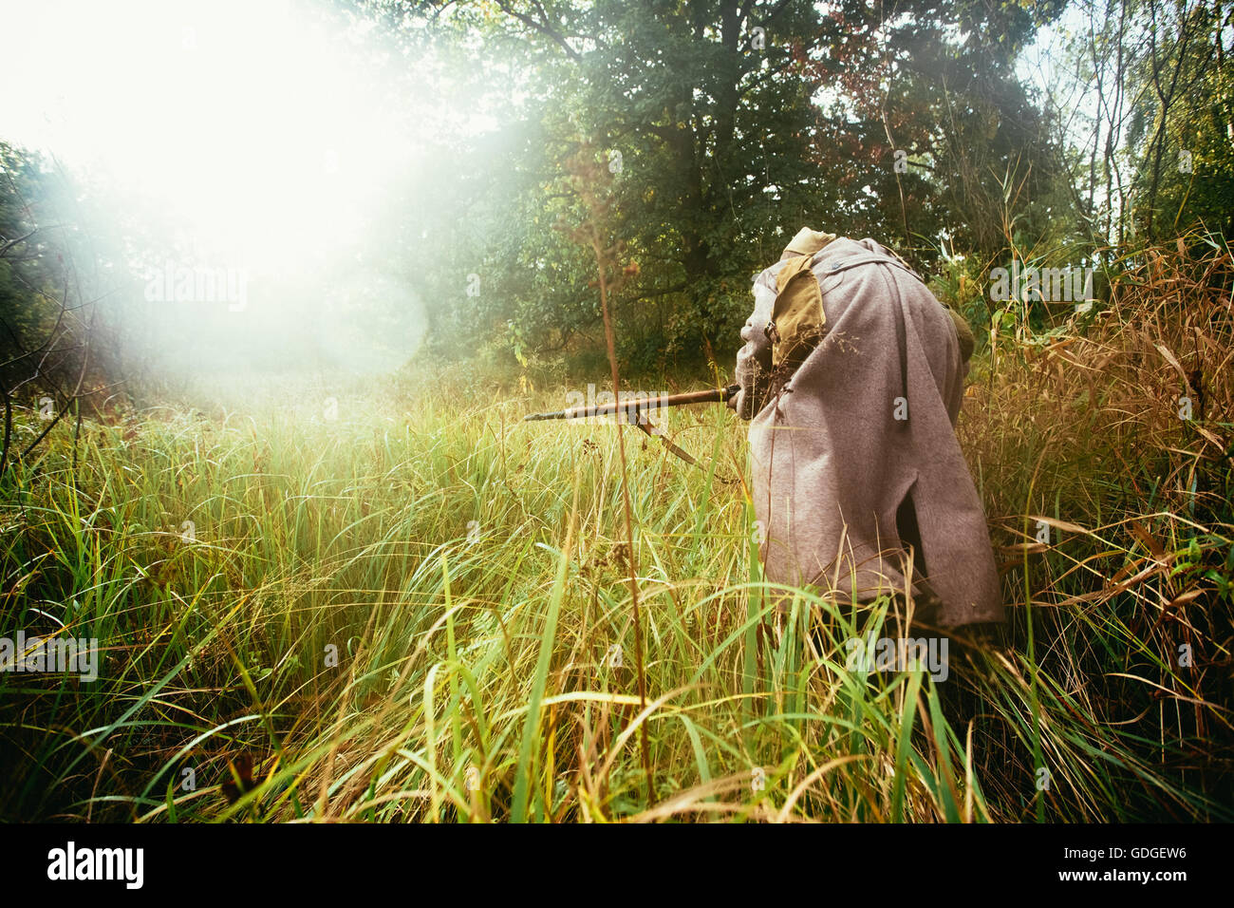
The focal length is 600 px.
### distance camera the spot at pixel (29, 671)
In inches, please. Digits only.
55.3

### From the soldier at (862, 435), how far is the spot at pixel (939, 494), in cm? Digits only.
22.3

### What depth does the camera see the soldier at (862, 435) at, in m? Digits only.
1.455

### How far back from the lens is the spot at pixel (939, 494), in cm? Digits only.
142.5

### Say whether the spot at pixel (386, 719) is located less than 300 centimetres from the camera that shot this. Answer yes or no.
yes

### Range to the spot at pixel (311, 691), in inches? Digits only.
62.5

